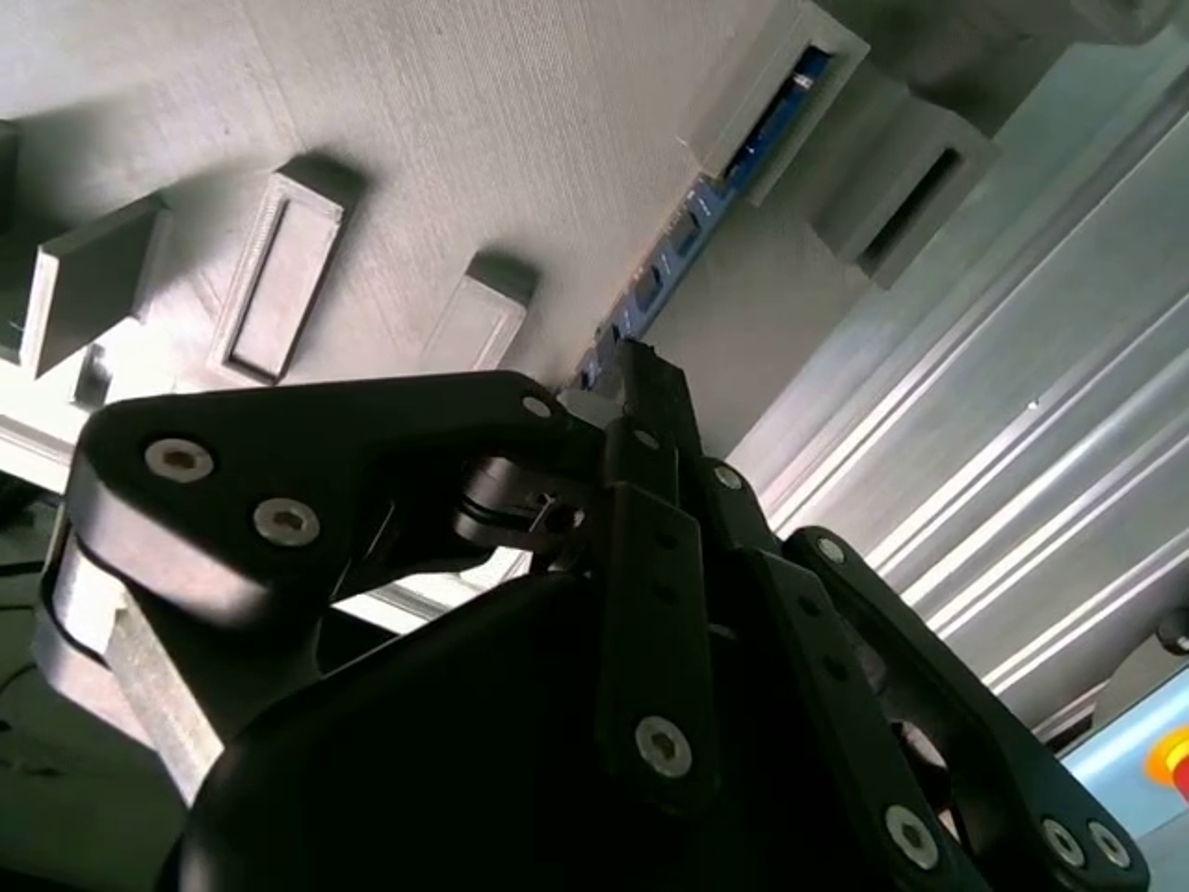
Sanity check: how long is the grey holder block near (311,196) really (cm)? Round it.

approximately 6 centimetres

